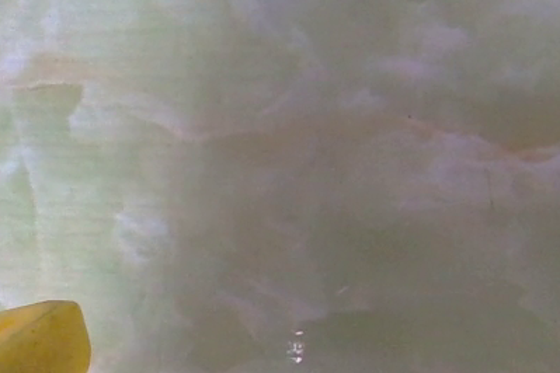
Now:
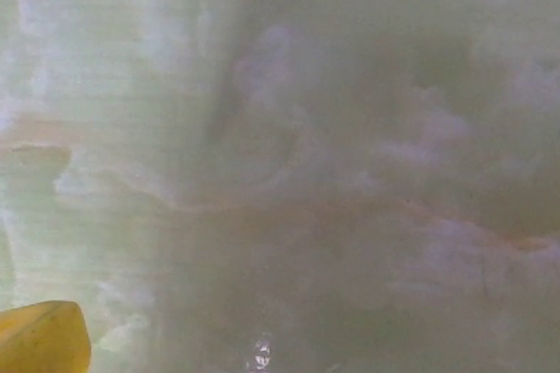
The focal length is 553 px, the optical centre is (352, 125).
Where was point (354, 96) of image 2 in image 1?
[351, 14]
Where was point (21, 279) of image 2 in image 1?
[43, 214]
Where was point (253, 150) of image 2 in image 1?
[255, 75]
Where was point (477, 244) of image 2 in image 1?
[482, 157]
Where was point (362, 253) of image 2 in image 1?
[366, 172]
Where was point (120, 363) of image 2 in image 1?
[136, 293]
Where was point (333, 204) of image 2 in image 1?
[335, 123]
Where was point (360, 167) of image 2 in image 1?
[360, 85]
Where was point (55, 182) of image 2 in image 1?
[69, 118]
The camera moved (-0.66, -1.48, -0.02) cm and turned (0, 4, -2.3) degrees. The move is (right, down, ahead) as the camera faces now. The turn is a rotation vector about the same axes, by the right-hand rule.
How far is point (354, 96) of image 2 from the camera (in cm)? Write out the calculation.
In image 1: (351, 14)
Lens distortion: small
Corrected for the turn = (351, 14) rotated by (0, -4, 2.3) degrees = (317, 13)
Parallax in y = 13 - 96 = -83 px
Pixels from centre = 13 - 125 = -112 px
Depth = (focal length · move down - pixels from centre · move ahead) / parallax = (553 · (-1.48) - (-112) · (-0.02)) / (-83) = (-818.44 - 2.24) / (-83) = -820.68 / (-83) = 9.9 cm
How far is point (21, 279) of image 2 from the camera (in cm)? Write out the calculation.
In image 1: (43, 214)
Lens distortion: small
Corrected for the turn = (43, 214) rotated by (0, -4, 2.3) degrees = (-13, 204)
Parallax in y = 204 - 279 = -75 px
Pixels from centre = 204 - 125 = 79 px
Depth = (focal length · move down - pixels from centre · move ahead) / parallax = (553 · (-1.48) - 79 · (-0.02)) / (-75) = (-818.44 - (-1.58)) / (-75) = -816.86 / (-75) = 10.9 cm
